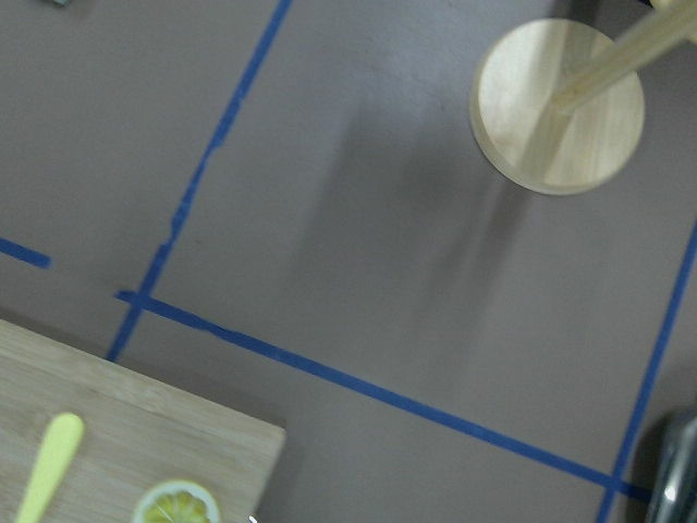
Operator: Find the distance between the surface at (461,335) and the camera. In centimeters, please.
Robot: Roughly 39.8 cm.
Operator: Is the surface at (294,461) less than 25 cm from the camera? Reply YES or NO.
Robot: NO.
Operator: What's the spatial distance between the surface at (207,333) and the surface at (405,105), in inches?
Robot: About 9.4 in apart.
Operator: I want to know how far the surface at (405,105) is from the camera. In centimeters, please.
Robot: 41.1 cm.
